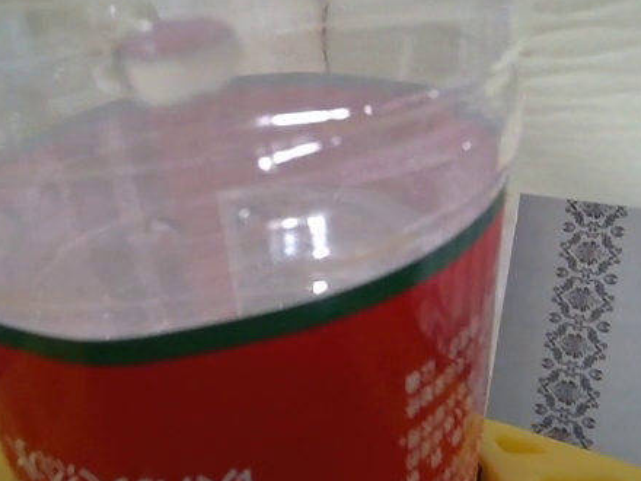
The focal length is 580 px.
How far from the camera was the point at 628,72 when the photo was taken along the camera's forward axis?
0.913 feet

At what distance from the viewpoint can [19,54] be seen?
8.53 inches

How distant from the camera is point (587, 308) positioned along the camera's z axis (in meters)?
0.755

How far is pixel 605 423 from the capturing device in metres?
0.727

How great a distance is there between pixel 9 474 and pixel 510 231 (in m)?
0.735

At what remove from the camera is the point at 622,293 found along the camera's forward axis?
29.01 inches

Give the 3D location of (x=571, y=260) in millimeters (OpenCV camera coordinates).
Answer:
(323, 25, 773)

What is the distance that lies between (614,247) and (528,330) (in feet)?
0.488

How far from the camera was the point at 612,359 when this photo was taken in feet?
2.404

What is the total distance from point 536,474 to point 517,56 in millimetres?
268

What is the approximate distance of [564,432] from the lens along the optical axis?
74.9 centimetres

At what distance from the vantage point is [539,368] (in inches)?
30.54

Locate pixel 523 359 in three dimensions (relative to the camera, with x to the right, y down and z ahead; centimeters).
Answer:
(26.7, 15.7, 78.7)

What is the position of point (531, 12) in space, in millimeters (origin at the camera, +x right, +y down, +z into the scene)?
(104, -113, 292)

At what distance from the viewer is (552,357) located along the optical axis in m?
0.769

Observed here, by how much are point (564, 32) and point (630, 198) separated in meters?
0.113
